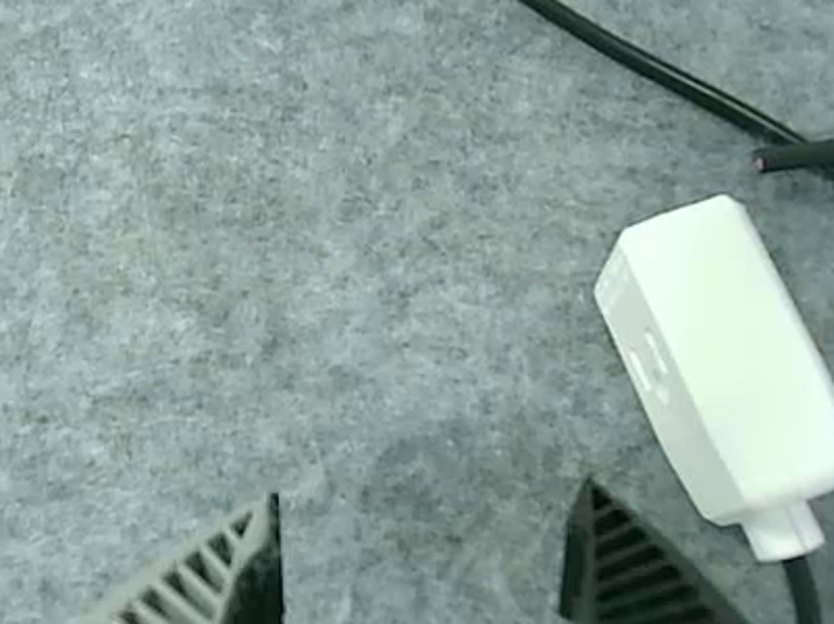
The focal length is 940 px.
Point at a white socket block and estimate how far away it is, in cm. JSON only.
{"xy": [726, 375], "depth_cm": 14.4}
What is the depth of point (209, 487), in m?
0.17
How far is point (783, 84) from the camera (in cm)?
19.1
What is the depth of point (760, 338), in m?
0.14
